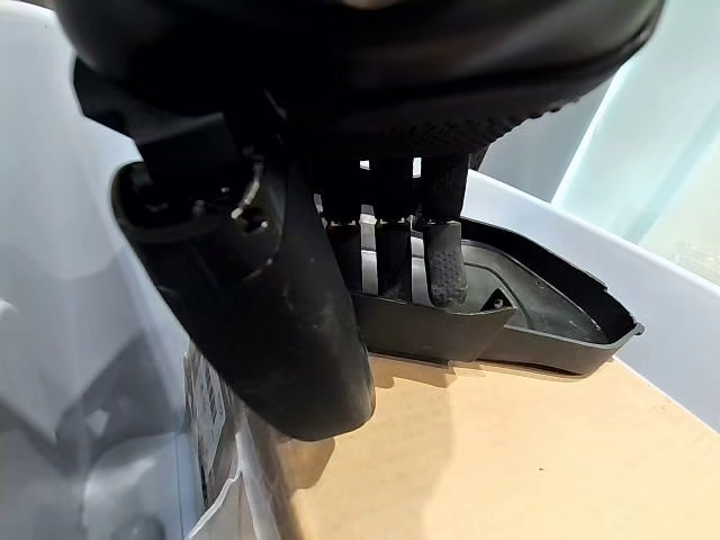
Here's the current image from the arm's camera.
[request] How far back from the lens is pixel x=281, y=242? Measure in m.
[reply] Approx. 0.061 meters.
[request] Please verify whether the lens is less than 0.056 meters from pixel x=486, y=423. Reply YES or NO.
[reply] NO.
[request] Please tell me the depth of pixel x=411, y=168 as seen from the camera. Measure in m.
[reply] Approx. 0.114 meters.
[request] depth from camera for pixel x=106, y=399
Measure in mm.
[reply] Approx. 237 millimeters.
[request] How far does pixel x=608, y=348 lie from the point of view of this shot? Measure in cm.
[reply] Approx. 15.8 centimeters.
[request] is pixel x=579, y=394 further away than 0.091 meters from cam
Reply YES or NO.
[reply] YES.
